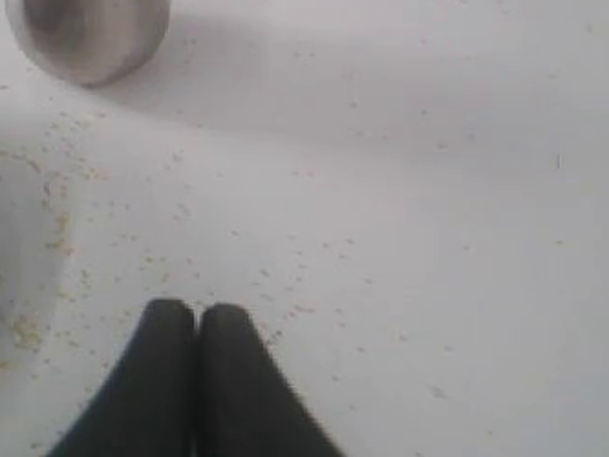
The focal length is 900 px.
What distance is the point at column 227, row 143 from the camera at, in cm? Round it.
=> Estimated at 39 cm.
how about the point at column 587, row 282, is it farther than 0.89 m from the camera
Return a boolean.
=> false
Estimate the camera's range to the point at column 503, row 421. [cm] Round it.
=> Depth: 34 cm.
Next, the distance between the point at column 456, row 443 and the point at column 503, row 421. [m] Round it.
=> Just about 0.02 m.
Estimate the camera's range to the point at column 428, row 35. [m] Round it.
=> I'd say 0.45 m.
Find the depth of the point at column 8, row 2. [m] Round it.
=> I'd say 0.37 m.
